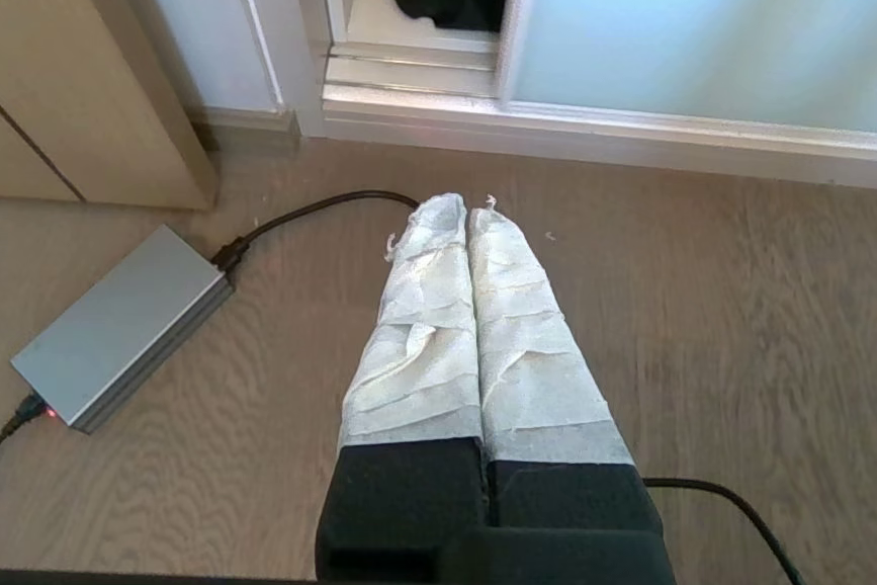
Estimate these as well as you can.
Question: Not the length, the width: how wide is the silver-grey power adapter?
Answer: 11.3 cm

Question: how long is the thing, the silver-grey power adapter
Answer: 21.6 cm

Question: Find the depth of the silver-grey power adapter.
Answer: 69.1 cm

